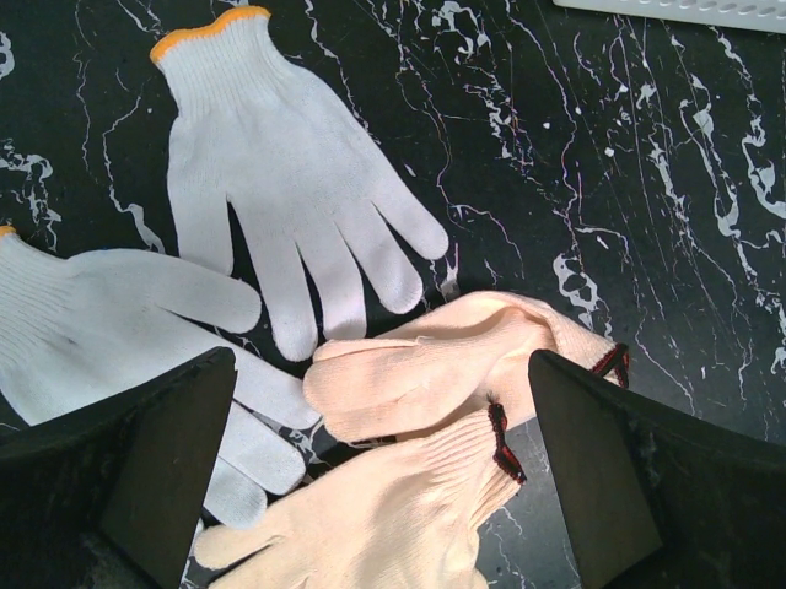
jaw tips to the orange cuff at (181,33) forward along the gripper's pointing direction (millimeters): 228
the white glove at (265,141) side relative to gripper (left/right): left
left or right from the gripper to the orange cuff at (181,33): left
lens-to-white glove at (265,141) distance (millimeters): 295
